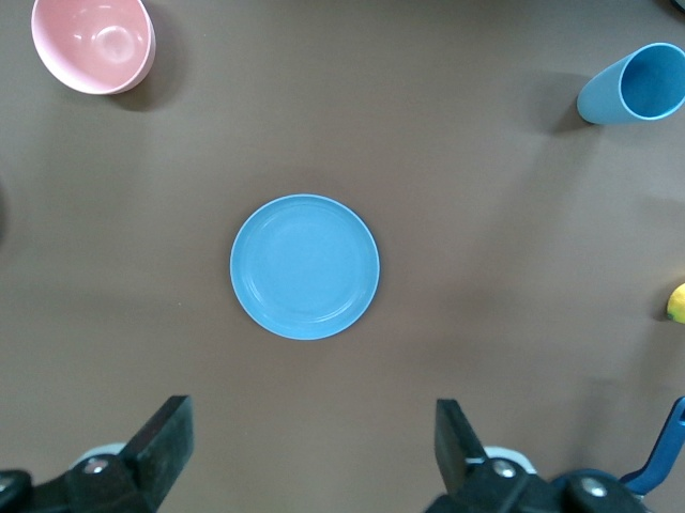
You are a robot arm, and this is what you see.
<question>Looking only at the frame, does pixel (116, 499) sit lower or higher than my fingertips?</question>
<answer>lower</answer>
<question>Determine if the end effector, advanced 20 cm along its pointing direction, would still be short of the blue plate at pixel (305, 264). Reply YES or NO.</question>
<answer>YES</answer>
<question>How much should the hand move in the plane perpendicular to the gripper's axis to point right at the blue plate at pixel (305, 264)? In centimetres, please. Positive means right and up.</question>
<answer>[-4.0, 0.3]</answer>
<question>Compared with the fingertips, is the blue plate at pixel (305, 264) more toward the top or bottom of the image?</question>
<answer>top</answer>
